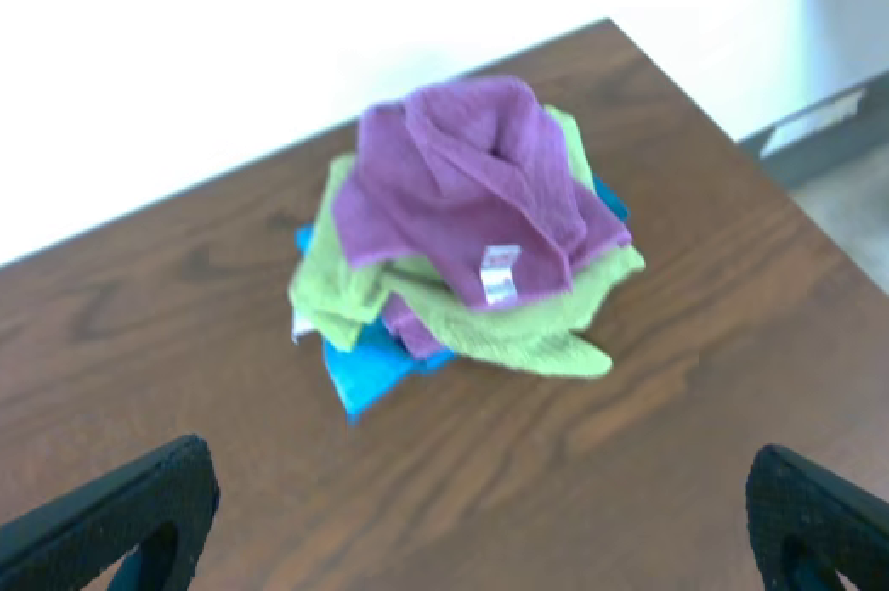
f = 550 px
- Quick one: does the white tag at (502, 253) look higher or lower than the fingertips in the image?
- The white tag at (502, 253) is higher in the image.
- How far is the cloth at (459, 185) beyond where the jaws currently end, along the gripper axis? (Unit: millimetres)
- 230 millimetres forward.
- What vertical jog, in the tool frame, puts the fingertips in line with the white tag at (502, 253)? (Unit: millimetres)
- Move the gripper 48 millimetres down.
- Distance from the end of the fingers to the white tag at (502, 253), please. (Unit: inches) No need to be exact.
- Roughly 9 inches.
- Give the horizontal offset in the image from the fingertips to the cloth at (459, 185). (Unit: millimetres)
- That's 11 millimetres left.
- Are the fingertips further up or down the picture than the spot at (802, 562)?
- The fingertips are further up in the picture.
